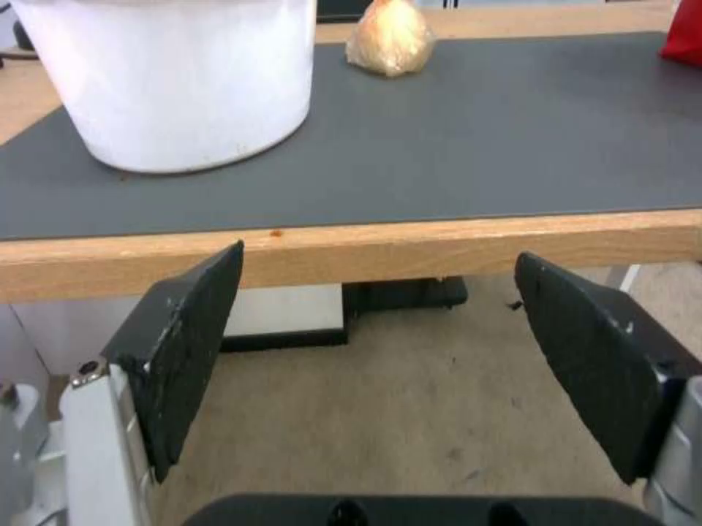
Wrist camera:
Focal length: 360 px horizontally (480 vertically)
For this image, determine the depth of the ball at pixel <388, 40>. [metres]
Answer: Roughly 0.392 metres
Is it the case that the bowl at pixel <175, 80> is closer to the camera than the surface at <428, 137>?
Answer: Yes
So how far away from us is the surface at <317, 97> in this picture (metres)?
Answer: Roughly 0.375 metres
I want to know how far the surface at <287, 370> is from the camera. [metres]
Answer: Roughly 1.118 metres
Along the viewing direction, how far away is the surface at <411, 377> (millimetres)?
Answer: Roughly 1087 millimetres
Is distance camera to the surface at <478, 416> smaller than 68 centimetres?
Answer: No
